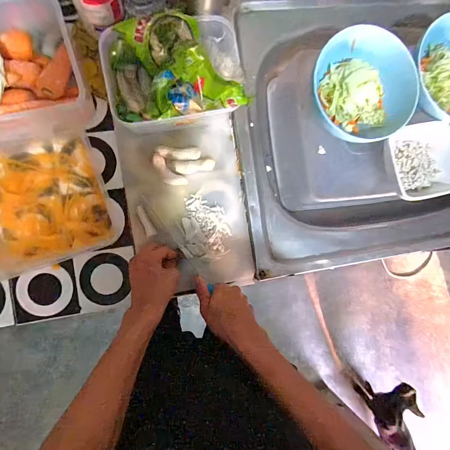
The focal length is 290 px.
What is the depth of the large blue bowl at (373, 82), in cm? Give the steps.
Endpoints: (366, 24), (366, 143)
Actual span ≈ 18.6 cm
Span in the image = 143 - 24 = 119 px
Distance = focal length × actual span / span in the image = 290 × 18.6 / 119 = 45.3 cm
